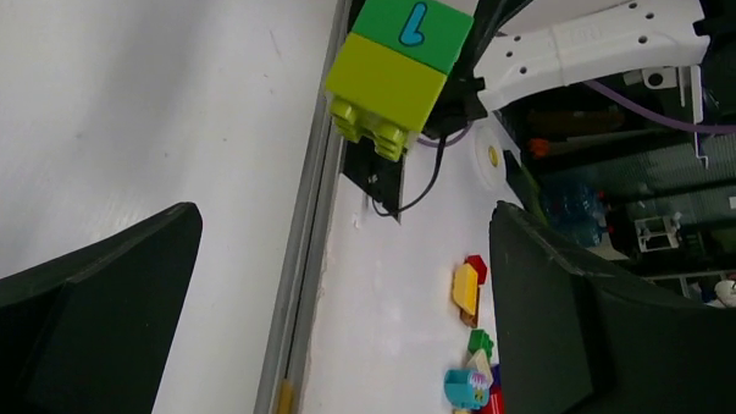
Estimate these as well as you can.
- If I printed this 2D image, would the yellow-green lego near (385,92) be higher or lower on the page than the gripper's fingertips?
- higher
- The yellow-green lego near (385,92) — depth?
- 14.0 centimetres
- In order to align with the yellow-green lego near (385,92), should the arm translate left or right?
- right
